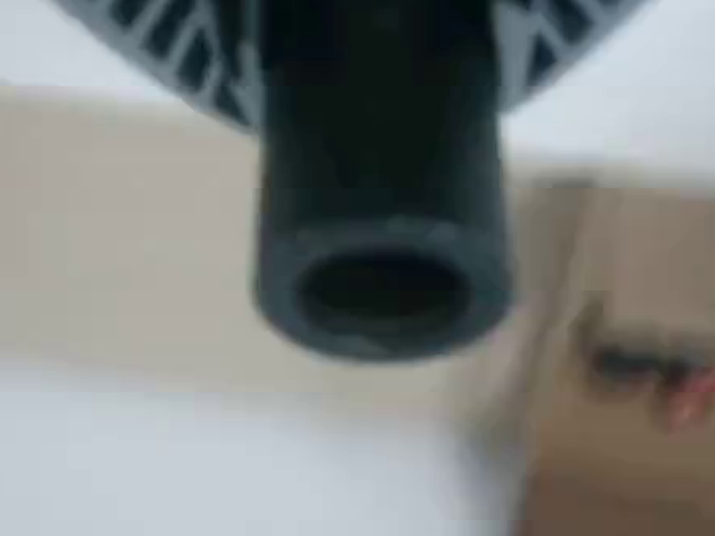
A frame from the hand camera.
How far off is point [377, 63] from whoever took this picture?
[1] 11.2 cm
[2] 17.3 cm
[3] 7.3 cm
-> [3]
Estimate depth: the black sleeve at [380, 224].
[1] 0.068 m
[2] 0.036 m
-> [1]
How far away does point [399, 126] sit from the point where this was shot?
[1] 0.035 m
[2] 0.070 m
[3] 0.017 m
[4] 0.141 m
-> [2]
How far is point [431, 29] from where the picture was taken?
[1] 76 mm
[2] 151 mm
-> [1]
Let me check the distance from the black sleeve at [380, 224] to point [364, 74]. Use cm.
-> 1.6 cm
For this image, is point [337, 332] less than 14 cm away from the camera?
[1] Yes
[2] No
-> [1]
